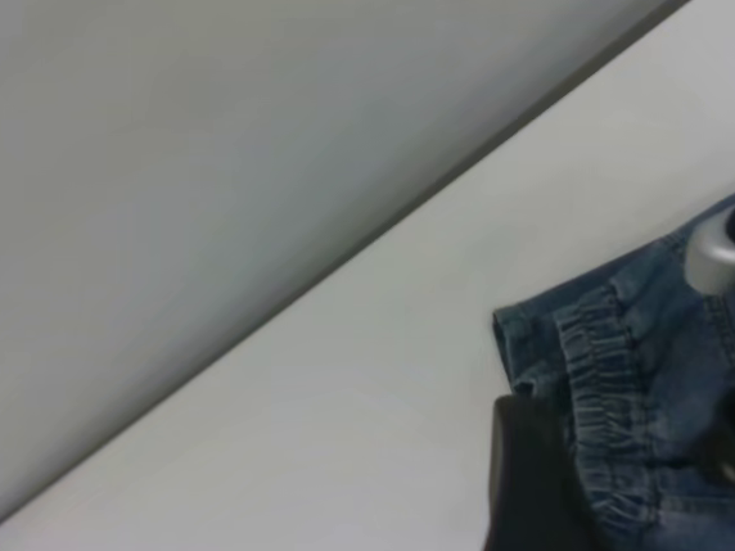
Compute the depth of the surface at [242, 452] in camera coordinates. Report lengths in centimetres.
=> 49 cm
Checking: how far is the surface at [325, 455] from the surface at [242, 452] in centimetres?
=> 6 cm
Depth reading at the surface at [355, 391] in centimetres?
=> 48 cm
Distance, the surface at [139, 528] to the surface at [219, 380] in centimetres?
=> 10 cm
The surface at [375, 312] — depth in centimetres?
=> 49 cm
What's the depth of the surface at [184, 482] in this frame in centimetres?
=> 50 cm
